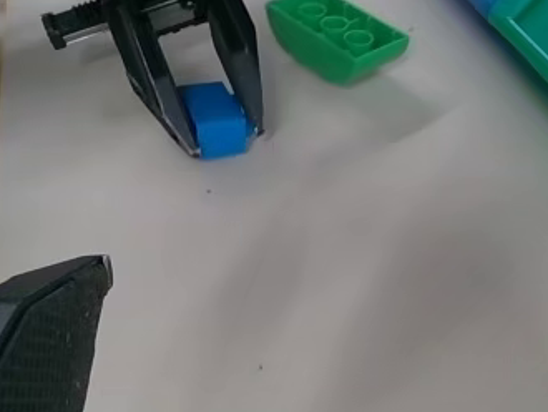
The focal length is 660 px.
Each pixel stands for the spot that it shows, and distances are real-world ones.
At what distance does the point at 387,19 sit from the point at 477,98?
0.073 meters

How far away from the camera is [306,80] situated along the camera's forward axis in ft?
0.969

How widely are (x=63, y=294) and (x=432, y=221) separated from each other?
17.5 centimetres

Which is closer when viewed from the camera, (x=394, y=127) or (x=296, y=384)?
(x=296, y=384)

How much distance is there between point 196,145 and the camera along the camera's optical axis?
25.3cm

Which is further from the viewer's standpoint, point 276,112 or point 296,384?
point 276,112

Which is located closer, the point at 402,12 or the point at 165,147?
the point at 165,147

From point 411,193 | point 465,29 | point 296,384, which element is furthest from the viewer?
point 465,29

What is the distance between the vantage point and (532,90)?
11.37 inches

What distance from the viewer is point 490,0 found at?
0.280 m

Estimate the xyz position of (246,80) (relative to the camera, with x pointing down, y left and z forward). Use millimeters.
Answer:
(-50, 11, 262)

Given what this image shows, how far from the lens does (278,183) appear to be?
25.2 centimetres

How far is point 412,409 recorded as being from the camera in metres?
0.191

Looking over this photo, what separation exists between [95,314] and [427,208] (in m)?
0.169

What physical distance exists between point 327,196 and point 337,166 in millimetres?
17

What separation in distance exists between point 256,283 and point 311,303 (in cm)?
2.0

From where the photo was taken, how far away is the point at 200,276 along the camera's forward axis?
223mm

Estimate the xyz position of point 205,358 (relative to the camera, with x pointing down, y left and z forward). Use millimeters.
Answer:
(47, 21, 202)

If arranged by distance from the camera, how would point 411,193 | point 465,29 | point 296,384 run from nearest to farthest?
point 296,384 → point 411,193 → point 465,29

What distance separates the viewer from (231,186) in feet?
0.821

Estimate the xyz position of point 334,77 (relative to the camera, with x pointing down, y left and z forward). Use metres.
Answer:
(-0.056, -0.027, 0.288)

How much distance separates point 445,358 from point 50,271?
145mm

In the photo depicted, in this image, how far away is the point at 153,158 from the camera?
0.260 meters
